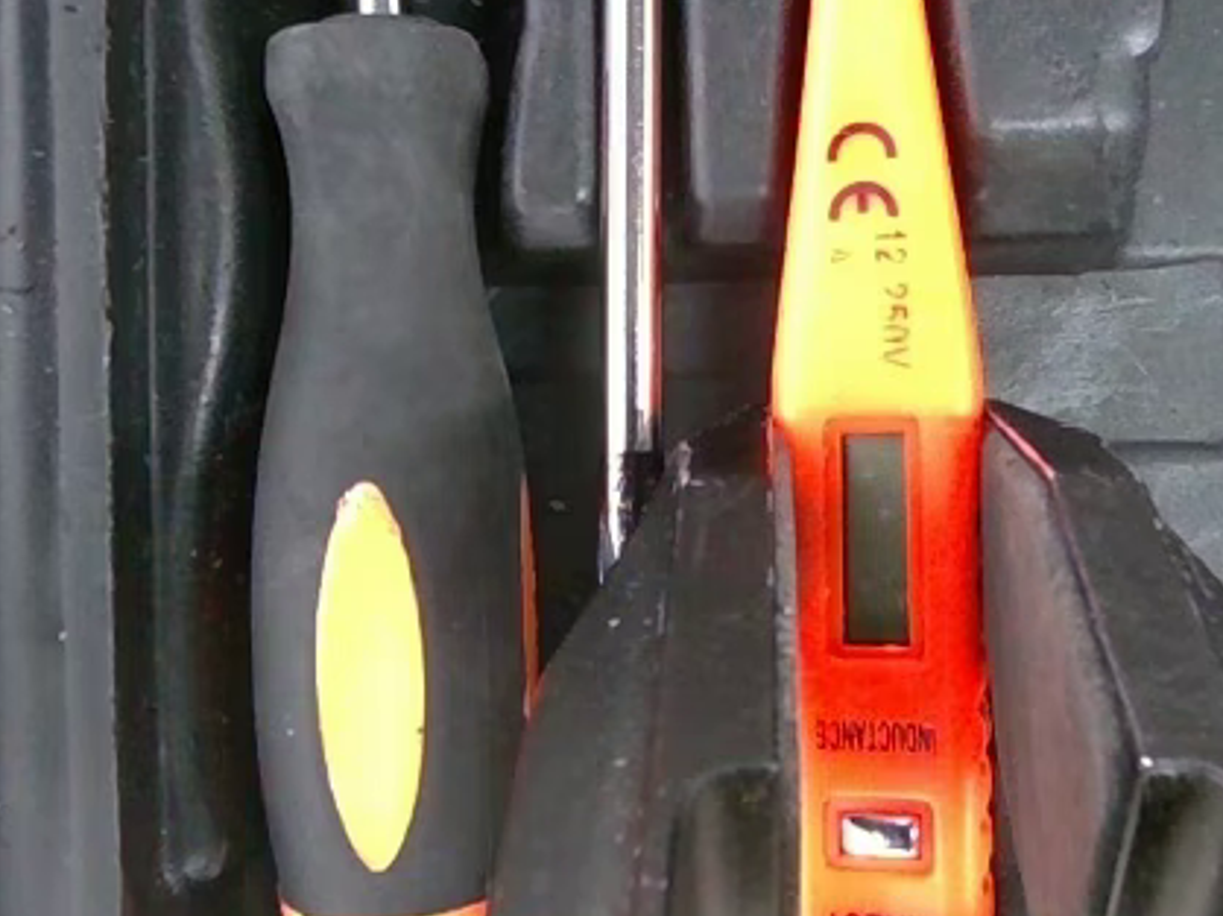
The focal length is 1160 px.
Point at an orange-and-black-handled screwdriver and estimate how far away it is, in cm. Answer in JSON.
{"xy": [879, 387], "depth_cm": 9.2}
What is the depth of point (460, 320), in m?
0.10
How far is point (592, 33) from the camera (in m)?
0.10
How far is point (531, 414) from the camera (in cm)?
10.9
